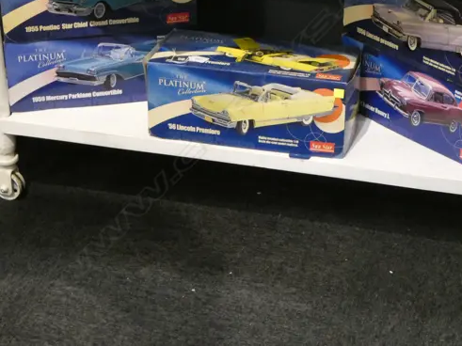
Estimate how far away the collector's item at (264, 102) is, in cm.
226.0
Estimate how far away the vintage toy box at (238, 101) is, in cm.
226.0
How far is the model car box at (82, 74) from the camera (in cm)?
235.0
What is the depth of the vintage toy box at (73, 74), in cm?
235.0
